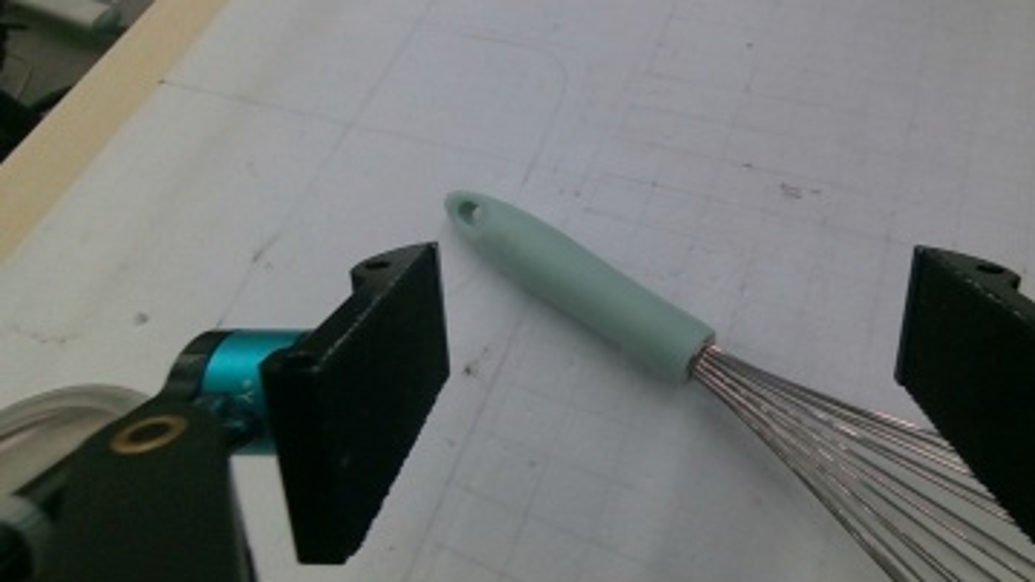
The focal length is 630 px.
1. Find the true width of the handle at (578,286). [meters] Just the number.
0.023
